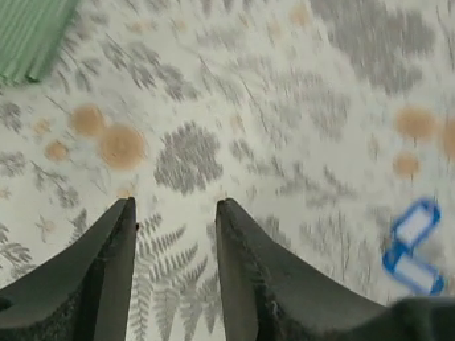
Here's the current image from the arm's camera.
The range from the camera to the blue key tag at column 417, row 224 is 407 mm.
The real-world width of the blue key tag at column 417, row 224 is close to 26 mm.
